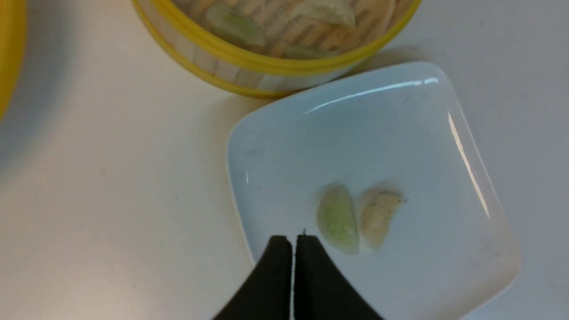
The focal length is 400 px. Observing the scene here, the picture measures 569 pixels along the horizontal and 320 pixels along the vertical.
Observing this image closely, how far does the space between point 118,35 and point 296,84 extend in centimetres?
15.4

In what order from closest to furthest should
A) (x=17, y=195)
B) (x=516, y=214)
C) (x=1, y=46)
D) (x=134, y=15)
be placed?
1. (x=1, y=46)
2. (x=17, y=195)
3. (x=134, y=15)
4. (x=516, y=214)

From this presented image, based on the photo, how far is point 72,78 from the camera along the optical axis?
31.9 cm

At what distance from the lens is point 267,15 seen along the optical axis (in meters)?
0.337

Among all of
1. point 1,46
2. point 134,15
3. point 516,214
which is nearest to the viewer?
point 1,46

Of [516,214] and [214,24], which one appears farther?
[516,214]

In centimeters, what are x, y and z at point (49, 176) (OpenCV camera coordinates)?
(-17.8, 0.9, 30.3)

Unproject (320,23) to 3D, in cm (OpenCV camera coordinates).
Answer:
(2.9, -12.2, 34.6)

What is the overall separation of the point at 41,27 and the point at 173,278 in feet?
0.738

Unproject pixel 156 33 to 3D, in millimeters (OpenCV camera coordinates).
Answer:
(-100, -102, 311)

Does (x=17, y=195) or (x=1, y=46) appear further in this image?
(x=17, y=195)

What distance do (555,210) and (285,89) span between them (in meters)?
0.308

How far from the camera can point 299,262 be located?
0.325 feet

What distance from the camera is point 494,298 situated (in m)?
0.367

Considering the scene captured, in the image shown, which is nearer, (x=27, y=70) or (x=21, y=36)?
(x=21, y=36)

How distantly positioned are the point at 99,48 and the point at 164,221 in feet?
0.493

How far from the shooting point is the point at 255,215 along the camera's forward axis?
0.329 m

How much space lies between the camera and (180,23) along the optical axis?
27.7cm

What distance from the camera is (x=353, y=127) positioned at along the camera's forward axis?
1.198 feet

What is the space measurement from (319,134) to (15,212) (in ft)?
0.798

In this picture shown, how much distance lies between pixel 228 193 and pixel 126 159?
85mm

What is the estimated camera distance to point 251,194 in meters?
0.330

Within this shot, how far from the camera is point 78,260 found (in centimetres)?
29.9
